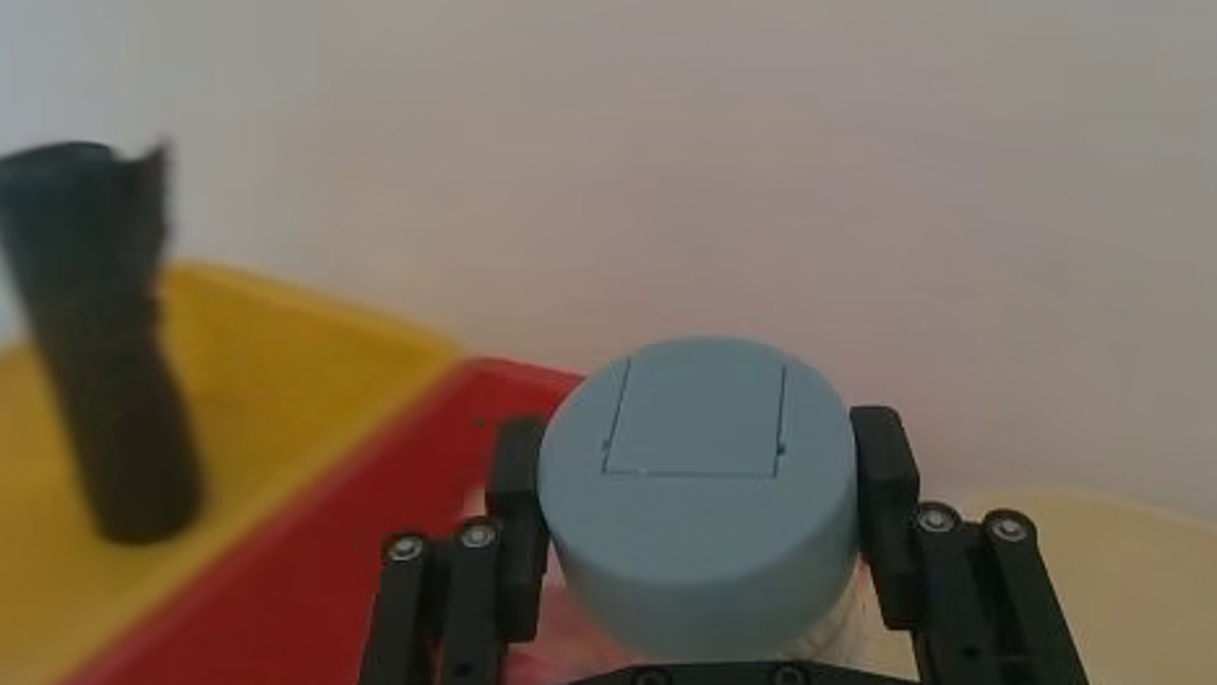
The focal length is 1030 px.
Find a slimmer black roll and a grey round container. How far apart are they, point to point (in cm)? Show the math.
Slimmer black roll: pixel (74, 207), depth ~ 35.0 cm
Grey round container: pixel (699, 454), depth ~ 15.6 cm
Offset across the image ~ 20.9 cm
Depth offset = 35.0 - 15.6 = 19.4 cm
Straight-line distance = sqrt(offset across the image**2 + depth offset**2) = sqrt(20.9**2 + 19.4**2) = 28.5 cm
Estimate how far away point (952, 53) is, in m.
0.370
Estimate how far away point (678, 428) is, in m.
0.160
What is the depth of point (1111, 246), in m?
0.368
